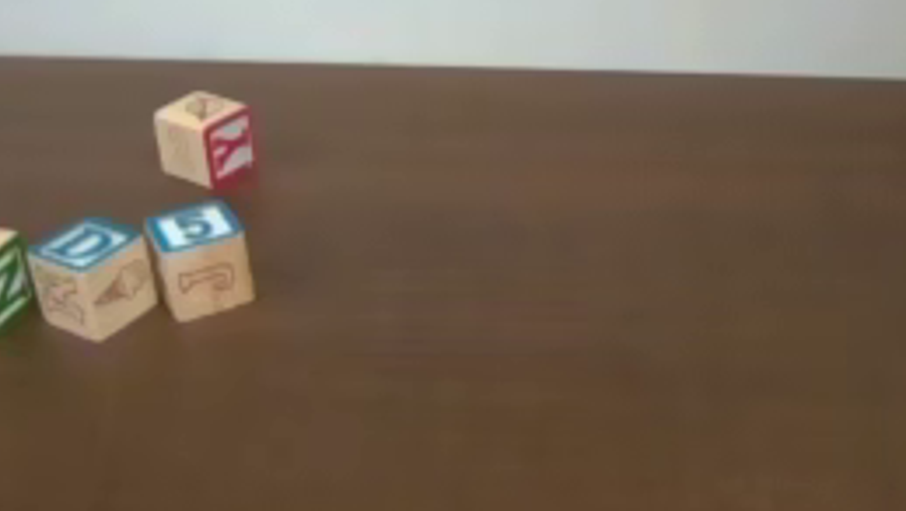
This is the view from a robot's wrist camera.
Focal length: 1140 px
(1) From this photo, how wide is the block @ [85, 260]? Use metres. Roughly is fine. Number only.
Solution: 0.04
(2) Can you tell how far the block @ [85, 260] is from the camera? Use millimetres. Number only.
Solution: 401
